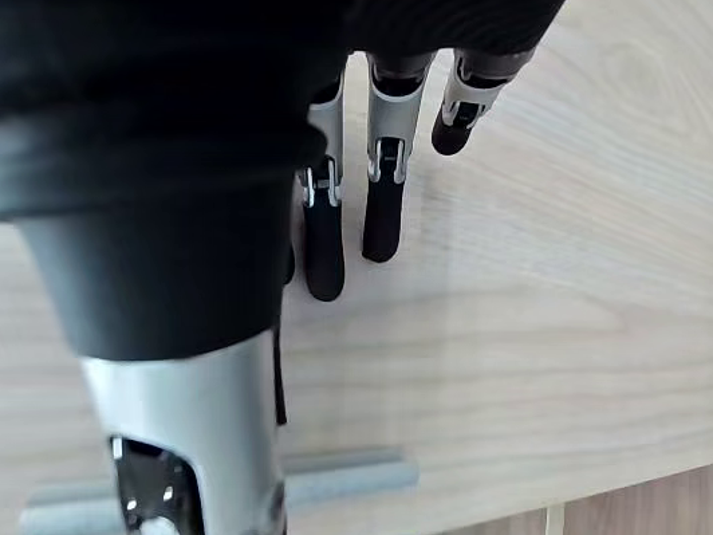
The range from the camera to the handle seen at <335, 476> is 13.8cm.
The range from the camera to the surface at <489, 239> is 19.9cm.
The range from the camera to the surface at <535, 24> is 8.8cm.
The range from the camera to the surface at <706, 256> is 31.6cm.
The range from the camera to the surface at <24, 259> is 10.0cm.
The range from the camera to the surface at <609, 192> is 26.0cm.
